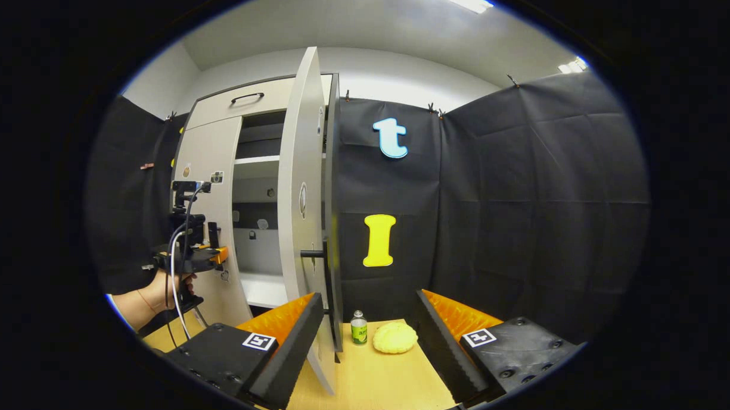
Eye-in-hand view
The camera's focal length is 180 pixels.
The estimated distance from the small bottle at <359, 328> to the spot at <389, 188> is 68.7 cm.
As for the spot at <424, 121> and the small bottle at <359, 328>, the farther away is the spot at <424, 121>.
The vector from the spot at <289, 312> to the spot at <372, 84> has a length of 109.3 cm.
